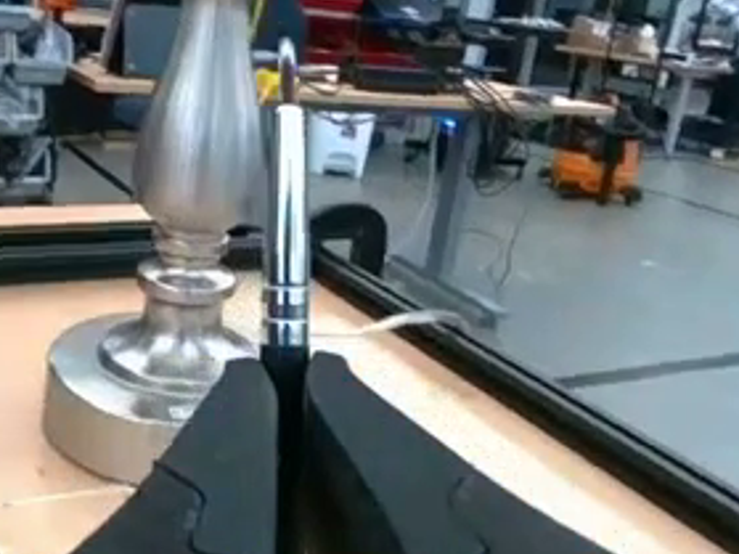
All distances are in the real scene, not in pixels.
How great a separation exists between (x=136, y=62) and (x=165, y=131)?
187.0 cm

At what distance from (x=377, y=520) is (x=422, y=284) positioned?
9.995 ft

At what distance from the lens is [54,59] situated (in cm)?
192.1

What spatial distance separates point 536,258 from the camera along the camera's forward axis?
375.4 centimetres

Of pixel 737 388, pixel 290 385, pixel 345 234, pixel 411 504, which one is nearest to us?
pixel 411 504

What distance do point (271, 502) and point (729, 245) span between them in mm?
4666

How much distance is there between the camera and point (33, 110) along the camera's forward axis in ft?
6.36

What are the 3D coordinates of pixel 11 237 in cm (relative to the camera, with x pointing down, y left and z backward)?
(-2.8, 25.7, -58.1)

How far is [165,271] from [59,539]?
4.98 inches

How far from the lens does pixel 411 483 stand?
0.07 meters

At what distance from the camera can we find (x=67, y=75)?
2.04 metres

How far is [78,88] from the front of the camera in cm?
213.9

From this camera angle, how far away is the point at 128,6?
2.04 meters

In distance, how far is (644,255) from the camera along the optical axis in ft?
13.31

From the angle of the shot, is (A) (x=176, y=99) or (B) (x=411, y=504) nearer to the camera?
(B) (x=411, y=504)

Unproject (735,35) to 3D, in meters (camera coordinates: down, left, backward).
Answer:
(-1.439, -2.113, -5.538)

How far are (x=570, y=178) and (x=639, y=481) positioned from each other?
4486 millimetres

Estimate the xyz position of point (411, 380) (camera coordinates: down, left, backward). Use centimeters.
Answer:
(5.9, -2.1, -50.9)

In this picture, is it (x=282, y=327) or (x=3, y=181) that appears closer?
(x=282, y=327)

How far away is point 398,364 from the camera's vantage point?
526 mm

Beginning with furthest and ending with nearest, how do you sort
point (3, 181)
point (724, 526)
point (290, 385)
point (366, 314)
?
1. point (3, 181)
2. point (366, 314)
3. point (724, 526)
4. point (290, 385)

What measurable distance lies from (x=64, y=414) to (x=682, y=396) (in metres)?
2.56

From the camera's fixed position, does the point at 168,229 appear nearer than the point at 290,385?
No
